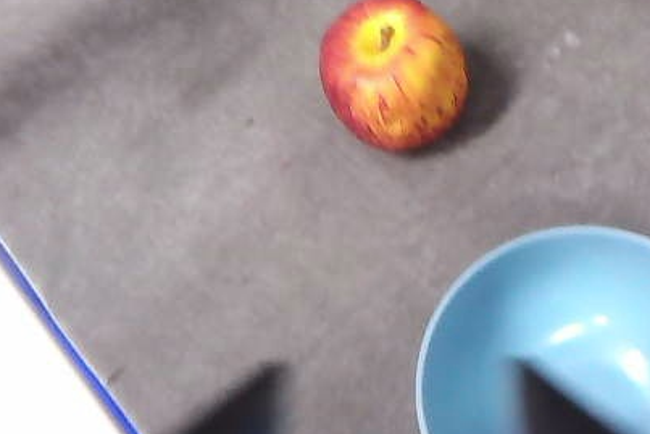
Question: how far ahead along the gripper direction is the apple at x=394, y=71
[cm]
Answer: The apple at x=394, y=71 is 23.9 cm ahead.

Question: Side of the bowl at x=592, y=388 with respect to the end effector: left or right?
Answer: Should be right.

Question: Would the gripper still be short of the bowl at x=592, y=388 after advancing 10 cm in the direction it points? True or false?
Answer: true

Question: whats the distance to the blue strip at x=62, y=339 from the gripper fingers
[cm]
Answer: Close to 32.7 cm.

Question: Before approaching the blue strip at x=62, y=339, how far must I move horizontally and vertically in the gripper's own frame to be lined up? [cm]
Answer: Shift 17.9 cm left and 13.6 cm down.

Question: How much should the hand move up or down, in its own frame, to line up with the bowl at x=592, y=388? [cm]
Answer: You'd move 11.0 cm down.

